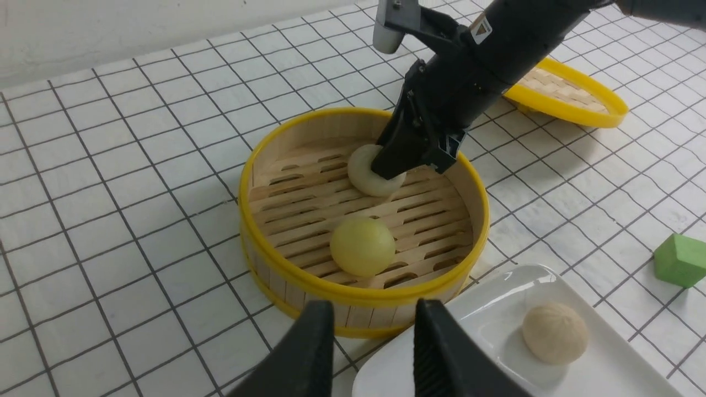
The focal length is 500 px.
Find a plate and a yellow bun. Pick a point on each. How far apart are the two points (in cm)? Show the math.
Plate: pixel (611, 373), depth ≈ 42.7 cm
Yellow bun: pixel (361, 239), depth ≈ 41.5 cm
Gap across the image ≈ 24.2 cm
Depth gap = 42.7 − 41.5 = 1.2 cm
Distance = √(gap across the image² + depth gap²) = √(24.2² + 1.2²) = 24.2 cm
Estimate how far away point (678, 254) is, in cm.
48.4
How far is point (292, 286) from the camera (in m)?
0.395
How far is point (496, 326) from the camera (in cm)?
44.0
